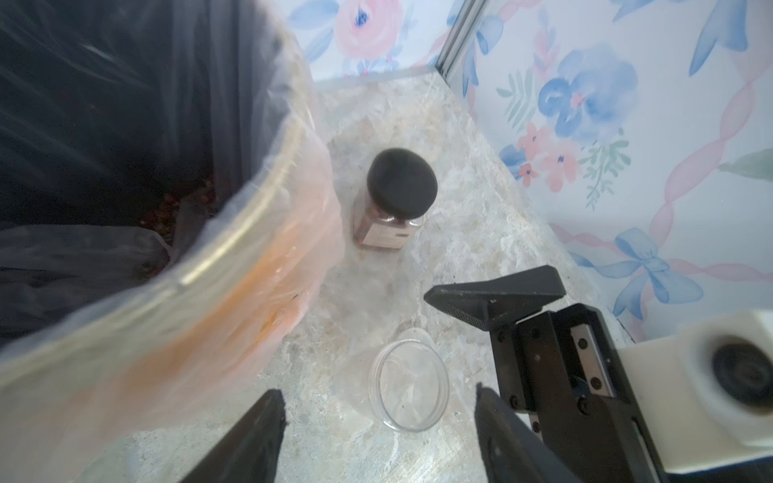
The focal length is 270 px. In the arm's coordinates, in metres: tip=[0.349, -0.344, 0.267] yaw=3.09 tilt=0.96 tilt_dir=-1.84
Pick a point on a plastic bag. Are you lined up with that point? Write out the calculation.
Plastic bag: at (154, 351)
Going straight down, the gripper lands at: (317, 392)
Offset right in the image ≈ -0.075 m
Offset up in the image ≈ 0.014 m
Image right, in the arm's axes = (cos(yaw), sin(yaw)) = (cos(3.09), sin(3.09)) = (-0.999, 0.052)
Image up, in the arm's axes = (-sin(yaw), cos(yaw)) = (-0.052, -0.999)
Move = offset right × image right + offset up × image up = -0.075 × (-0.999, 0.052) + 0.014 × (-0.052, -0.999) = (0.074, -0.018) m
Target = tip + move = (0.349, -0.344) + (0.074, -0.018) = (0.423, -0.362) m
Length of the move = √(0.074² + (-0.018)²) = 0.076 m
Lined up (within 0.02 m)? 0.076 ≥ 0.02, so no
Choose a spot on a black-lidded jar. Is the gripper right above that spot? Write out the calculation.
Black-lidded jar: at (395, 197)
Going straight down, the gripper lands at: (317, 392)
Offset right in the image ≈ 0.058 m
Offset up in the image ≈ 0.183 m
Image right, in the arm's axes = (cos(yaw), sin(yaw)) = (cos(3.09), sin(3.09)) = (-0.999, 0.052)
Image up, in the arm's axes = (-sin(yaw), cos(yaw)) = (-0.052, -0.999)
Move = offset right × image right + offset up × image up = 0.058 × (-0.999, 0.052) + 0.183 × (-0.052, -0.999) = (-0.067, -0.180) m
Target = tip + move = (0.349, -0.344) + (-0.067, -0.180) = (0.282, -0.524) m
Length of the move = √((-0.067)² + (-0.180)²) = 0.192 m
Lined up (within 0.02 m)? 0.192 ≥ 0.02, so no
